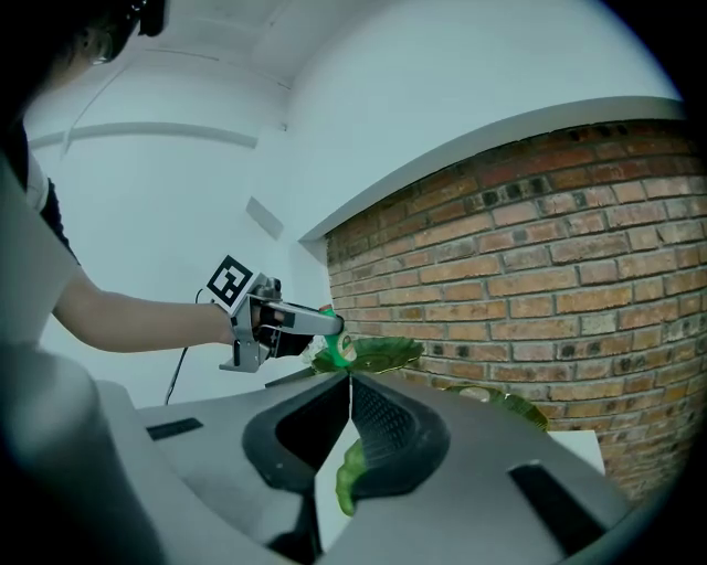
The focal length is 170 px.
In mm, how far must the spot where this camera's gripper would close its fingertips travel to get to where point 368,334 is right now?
603

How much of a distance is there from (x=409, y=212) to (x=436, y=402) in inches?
22.57

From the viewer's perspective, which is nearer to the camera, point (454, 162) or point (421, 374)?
point (454, 162)

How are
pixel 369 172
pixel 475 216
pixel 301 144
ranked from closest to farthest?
pixel 475 216
pixel 369 172
pixel 301 144

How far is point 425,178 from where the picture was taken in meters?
0.464

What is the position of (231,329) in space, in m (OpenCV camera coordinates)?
(-0.170, 0.058, 0.198)

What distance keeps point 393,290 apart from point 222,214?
883mm

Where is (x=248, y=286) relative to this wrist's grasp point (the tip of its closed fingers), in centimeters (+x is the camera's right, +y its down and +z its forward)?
(-12.2, -5.5, 7.7)

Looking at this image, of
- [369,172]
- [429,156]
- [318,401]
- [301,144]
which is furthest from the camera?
[301,144]

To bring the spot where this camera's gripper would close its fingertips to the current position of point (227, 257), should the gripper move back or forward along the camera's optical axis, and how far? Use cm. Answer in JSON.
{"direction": "forward", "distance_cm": 8.3}

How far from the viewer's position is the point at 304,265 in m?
0.796

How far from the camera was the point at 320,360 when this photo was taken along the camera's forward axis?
0.240 meters

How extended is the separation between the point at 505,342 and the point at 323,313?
466 mm

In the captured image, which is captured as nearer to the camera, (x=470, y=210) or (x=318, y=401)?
(x=318, y=401)

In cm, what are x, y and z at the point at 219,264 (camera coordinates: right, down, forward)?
(-18.0, -3.1, 18.7)

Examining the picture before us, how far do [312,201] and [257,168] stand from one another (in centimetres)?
53.8

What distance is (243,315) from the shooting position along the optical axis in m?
0.181

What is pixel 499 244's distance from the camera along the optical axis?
0.343 meters

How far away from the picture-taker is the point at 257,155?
2.565ft

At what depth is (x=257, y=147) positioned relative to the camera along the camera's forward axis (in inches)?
30.62

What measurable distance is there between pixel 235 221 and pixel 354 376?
939 millimetres

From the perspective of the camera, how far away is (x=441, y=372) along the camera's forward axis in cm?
46.8

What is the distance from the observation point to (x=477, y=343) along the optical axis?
39.2 centimetres

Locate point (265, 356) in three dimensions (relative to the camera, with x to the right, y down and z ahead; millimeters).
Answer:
(-124, 97, 208)

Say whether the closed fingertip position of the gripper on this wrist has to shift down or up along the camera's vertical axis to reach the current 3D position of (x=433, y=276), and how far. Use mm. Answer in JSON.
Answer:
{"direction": "up", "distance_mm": 87}

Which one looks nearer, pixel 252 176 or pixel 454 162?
pixel 454 162

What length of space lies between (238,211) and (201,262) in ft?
1.043
